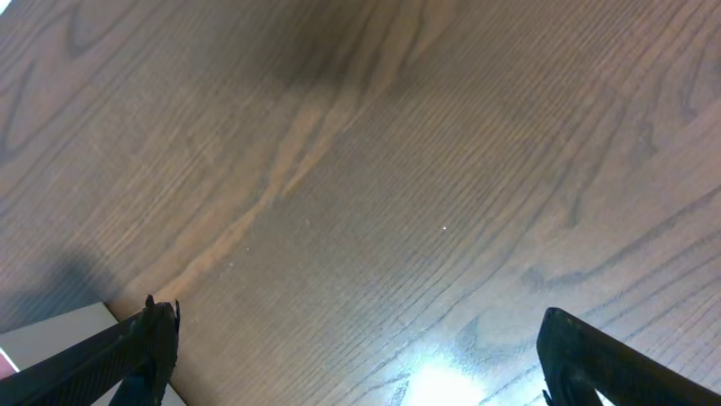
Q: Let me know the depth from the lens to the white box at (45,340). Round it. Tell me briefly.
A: I'd estimate 0.28 meters.
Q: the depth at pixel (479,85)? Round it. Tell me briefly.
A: About 0.29 meters from the camera.
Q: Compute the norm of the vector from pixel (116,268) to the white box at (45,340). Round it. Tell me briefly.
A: Somewhere around 0.08 meters.
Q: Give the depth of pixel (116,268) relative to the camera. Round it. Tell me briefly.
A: The depth is 0.35 meters.
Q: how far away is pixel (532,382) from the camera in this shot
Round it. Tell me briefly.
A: Estimated at 0.28 meters.
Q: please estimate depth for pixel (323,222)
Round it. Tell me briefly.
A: Roughly 0.31 meters from the viewpoint.
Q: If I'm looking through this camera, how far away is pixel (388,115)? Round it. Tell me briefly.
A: 0.30 meters, roughly.
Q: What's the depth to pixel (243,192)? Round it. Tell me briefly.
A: About 0.32 meters from the camera.
